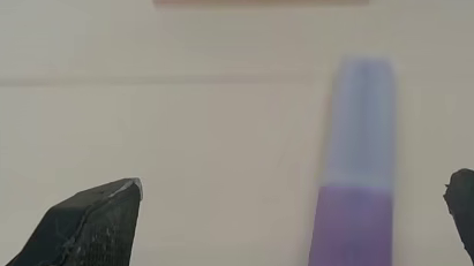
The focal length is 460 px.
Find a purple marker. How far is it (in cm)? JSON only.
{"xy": [348, 265], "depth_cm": 14.2}
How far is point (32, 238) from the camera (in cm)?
6.9
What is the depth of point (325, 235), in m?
0.147
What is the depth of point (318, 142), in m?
0.195
